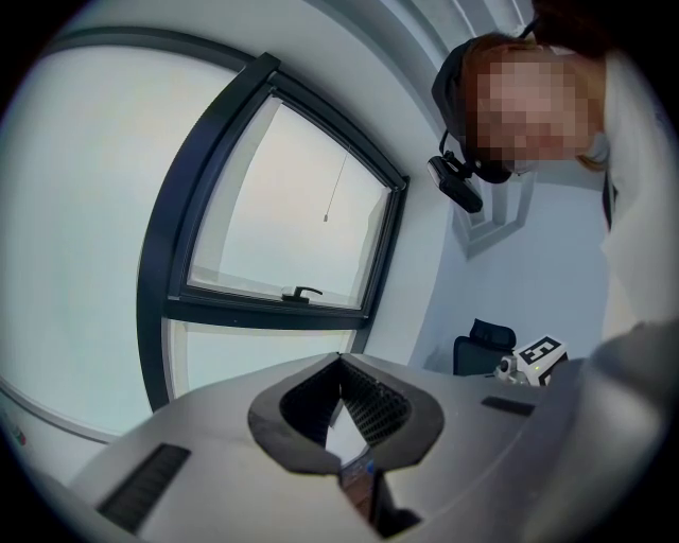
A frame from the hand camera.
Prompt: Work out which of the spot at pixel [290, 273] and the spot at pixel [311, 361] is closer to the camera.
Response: the spot at pixel [311, 361]

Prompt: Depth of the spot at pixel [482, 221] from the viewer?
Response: roughly 129.5 centimetres

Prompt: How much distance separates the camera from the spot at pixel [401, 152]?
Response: roughly 68.9 centimetres

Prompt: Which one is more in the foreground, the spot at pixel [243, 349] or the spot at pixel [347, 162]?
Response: the spot at pixel [243, 349]

